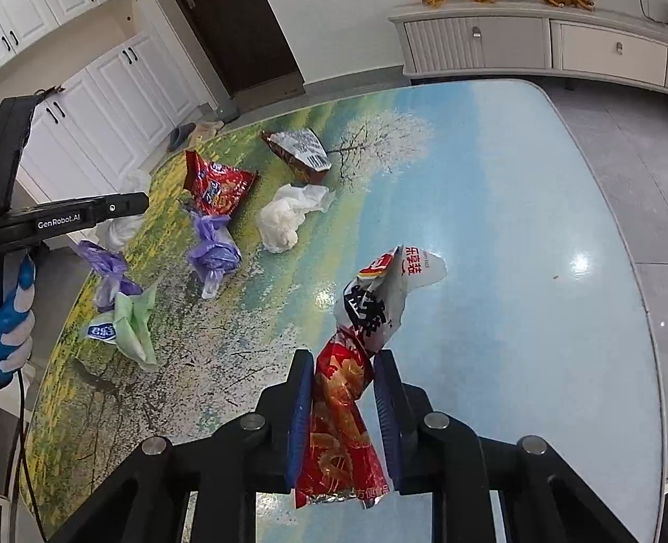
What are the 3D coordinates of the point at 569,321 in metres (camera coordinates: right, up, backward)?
(0.124, -0.026, -0.138)

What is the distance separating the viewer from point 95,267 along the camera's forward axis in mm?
234

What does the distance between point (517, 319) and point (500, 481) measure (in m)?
0.11

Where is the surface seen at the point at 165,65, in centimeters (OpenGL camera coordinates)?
(-129.5, 157.6, -188.2)

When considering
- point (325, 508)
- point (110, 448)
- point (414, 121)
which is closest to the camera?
point (325, 508)

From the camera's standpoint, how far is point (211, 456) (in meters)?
0.06

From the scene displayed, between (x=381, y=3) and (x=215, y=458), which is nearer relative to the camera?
(x=215, y=458)

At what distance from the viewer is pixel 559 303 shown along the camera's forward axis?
0.479ft

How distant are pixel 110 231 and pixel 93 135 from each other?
1.95 meters

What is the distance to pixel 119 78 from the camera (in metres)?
1.54

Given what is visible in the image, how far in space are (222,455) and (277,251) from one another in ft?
0.61

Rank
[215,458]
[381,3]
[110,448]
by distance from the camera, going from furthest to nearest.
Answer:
[381,3] > [110,448] > [215,458]

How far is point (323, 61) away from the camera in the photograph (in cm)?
146.6

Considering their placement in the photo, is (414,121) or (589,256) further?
(414,121)

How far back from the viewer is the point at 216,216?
25.8cm

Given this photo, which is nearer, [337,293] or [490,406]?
[490,406]

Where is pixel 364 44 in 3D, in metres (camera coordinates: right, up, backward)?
(0.145, 1.124, -1.324)

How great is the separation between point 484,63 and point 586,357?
4.333ft

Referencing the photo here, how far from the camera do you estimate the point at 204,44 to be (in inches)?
78.24

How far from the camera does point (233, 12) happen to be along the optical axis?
173.1 cm

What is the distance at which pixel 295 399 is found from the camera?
88 millimetres

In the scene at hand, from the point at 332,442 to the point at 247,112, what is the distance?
2.15m

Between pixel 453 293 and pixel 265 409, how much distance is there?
0.417ft
